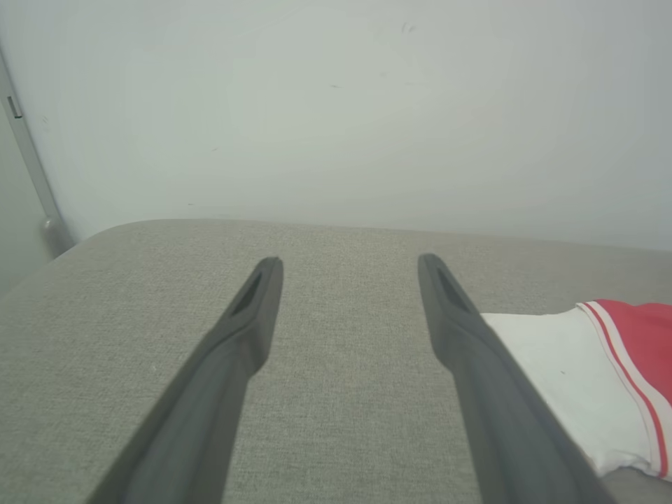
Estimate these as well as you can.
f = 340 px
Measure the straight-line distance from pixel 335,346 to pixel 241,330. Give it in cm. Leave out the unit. 19.8
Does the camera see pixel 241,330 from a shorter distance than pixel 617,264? yes
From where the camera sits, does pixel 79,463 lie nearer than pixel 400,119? yes
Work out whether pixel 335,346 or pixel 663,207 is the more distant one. pixel 663,207
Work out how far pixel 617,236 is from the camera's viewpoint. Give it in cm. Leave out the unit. 61.9
